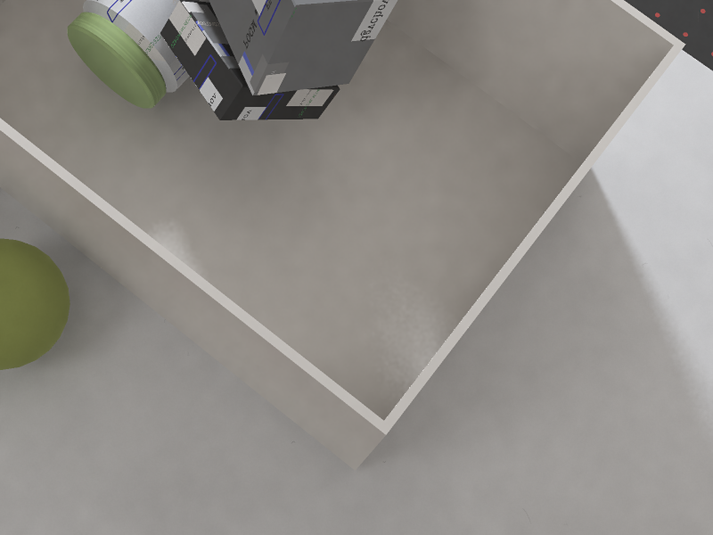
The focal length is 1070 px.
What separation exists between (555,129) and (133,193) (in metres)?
0.28

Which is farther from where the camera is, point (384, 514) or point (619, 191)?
point (619, 191)

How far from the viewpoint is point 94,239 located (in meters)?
0.60

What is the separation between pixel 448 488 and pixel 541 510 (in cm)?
5.9

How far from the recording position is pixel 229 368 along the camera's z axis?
0.66 m

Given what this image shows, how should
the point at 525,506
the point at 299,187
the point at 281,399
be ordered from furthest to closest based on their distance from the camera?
the point at 299,187 > the point at 525,506 > the point at 281,399

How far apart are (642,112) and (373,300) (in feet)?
0.76

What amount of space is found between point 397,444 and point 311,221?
153mm

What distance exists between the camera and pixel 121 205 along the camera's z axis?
68.2cm

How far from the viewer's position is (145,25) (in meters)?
0.64

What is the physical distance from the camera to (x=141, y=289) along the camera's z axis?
63.2 centimetres

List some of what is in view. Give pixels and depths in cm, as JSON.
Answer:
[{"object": "jar", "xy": [128, 47], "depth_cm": 63.6}]

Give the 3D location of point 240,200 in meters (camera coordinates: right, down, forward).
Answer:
(-0.075, -0.044, 0.690)

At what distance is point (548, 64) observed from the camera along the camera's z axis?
25.55 inches

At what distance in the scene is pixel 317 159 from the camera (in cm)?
70.2

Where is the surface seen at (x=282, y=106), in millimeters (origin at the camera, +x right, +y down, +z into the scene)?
(-44, -97, 643)

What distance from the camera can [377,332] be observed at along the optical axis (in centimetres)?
67.3

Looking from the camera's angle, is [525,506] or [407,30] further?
[407,30]
